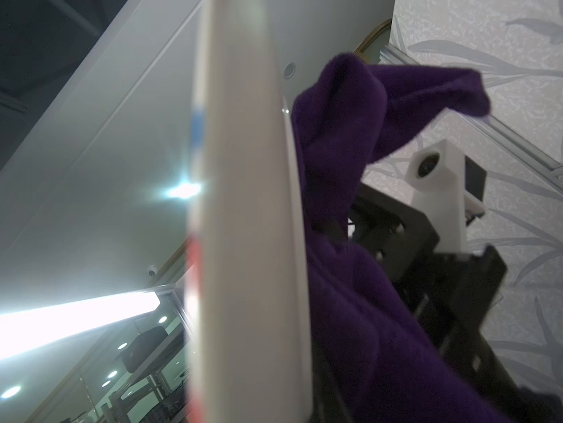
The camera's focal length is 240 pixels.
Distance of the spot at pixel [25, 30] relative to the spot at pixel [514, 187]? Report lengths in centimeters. Around 259.4 cm, point to point.
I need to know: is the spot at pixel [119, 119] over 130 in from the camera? no
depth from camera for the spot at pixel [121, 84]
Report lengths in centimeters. About 133.7 cm from the camera.
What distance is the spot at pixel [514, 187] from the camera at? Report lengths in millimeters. Around 577 mm.
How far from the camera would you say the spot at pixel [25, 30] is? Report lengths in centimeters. 157.0 cm or so.
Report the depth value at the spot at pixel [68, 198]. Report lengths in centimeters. About 159.5 cm from the camera.
